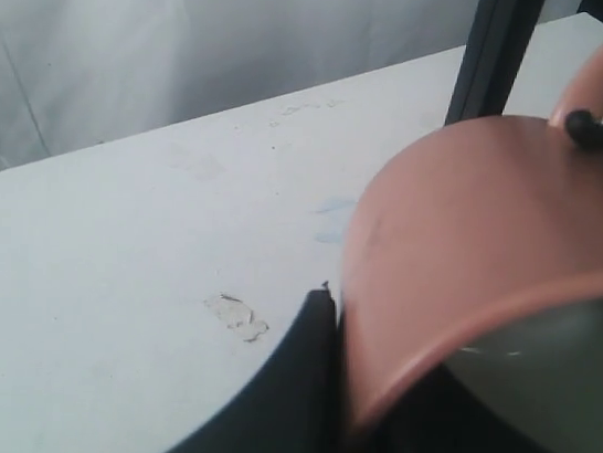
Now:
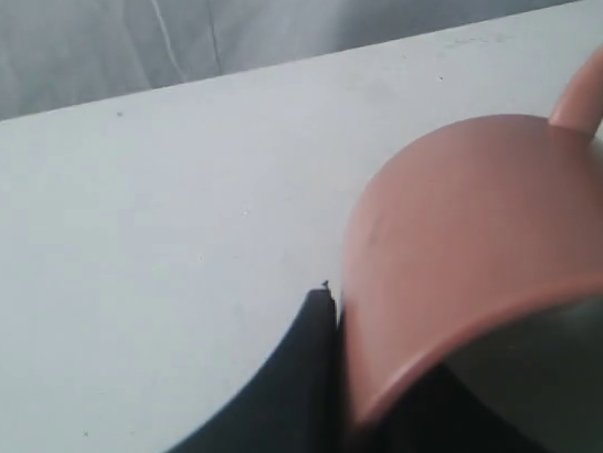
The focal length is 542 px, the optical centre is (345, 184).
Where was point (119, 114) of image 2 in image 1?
out of view
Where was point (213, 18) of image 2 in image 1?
[27, 98]
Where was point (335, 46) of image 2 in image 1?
[172, 116]
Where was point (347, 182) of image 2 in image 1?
[172, 267]
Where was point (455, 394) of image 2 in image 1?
on the gripper
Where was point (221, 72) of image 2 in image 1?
[44, 151]
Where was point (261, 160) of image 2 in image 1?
[77, 251]
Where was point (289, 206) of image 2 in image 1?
[106, 300]
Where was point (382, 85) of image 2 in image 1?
[214, 158]
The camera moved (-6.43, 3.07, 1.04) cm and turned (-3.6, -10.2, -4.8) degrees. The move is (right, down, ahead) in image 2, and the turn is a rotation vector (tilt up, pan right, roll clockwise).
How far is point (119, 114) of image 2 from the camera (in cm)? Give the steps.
In image 1: out of view, so can't triangulate
Estimated depth ≈ 50.1 cm
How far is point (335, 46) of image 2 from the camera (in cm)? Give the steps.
In image 1: (172, 116)
Lens distortion: small
With the camera's turn undone = (172, 116) rotated by (3.6, 10.2, 4.8) degrees = (280, 74)
Shift in x = 280 - 335 = -55 px
Pixels from centre = 280 - 345 = -65 px
Depth = (focal length × move right - pixels from centre × move ahead) / shift = (542 × (-6.43) - (-65) × 1.04) / (-55) = (-3485.06 - (-67.6)) / (-55) = -3417.46 / (-55) = 62.1 cm
